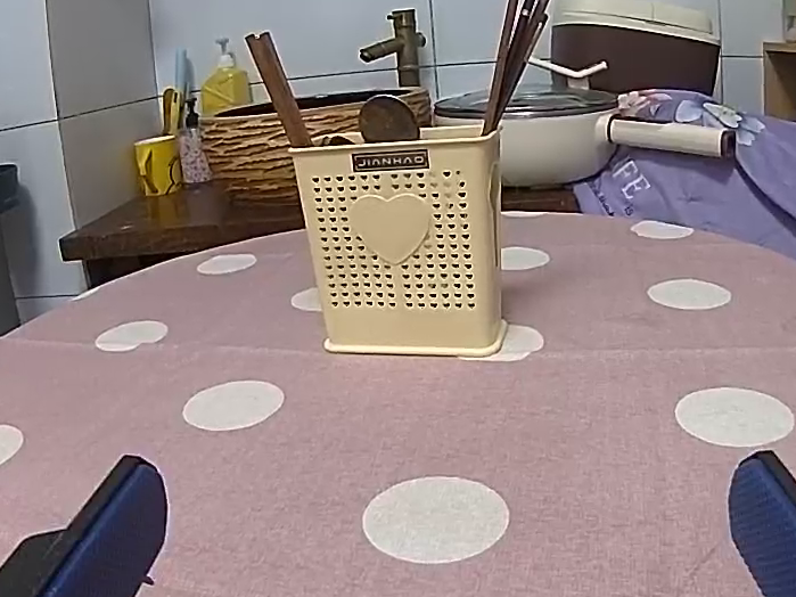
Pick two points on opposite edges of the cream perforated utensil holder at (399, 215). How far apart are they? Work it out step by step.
True size ≈ 13.5 cm
Edge pixels: (310, 246), (499, 240)
Size in the image = √((499 - 310)² + (246 - 240)²) = 189 px
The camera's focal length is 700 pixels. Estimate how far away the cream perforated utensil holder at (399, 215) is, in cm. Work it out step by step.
Depth = focal length × true size / size in the image = 700 × 13.5 / 189 = 50.0 cm
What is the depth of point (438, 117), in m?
1.016
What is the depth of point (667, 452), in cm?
35.5
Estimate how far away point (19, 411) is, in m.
0.441
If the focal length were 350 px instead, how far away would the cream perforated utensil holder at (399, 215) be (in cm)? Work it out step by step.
Depth = focal length × true size / size in the image = 350 × 13.5 / 189 = 25.0 cm
